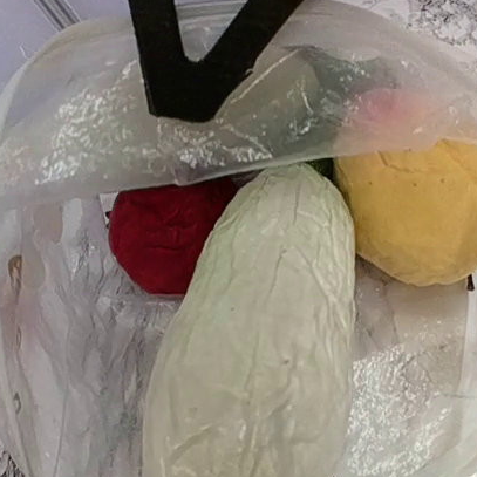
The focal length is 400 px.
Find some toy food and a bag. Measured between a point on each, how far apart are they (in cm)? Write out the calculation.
Toy food: at (247, 404), depth ≈ 7.5 cm
Bag: at (60, 334), depth ≈ 25.4 cm
Difference across the image ≈ 12.5 cm
Depth difference = 25.4 − 7.5 = 17.9 cm
Distance = √(difference across the image² + depth difference²) = √(12.5² + 17.9²) = 21.8 cm
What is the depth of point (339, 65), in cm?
8.5
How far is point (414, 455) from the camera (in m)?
0.136
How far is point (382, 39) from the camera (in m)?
0.077
